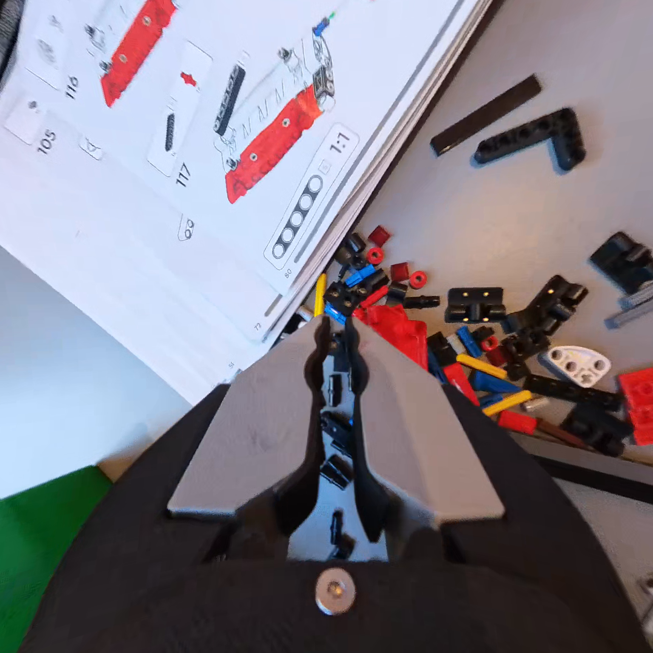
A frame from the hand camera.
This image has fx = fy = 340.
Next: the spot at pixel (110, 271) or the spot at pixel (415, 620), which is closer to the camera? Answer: The spot at pixel (415, 620).
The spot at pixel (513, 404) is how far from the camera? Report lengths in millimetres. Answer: Roughly 154 mm.
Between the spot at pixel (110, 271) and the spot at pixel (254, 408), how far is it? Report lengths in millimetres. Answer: Roughly 157 mm.
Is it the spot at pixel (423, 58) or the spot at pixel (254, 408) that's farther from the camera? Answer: The spot at pixel (423, 58).
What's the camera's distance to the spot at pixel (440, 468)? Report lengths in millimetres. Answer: Roughly 69 mm.
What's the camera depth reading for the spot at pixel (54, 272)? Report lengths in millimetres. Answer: Roughly 205 mm.
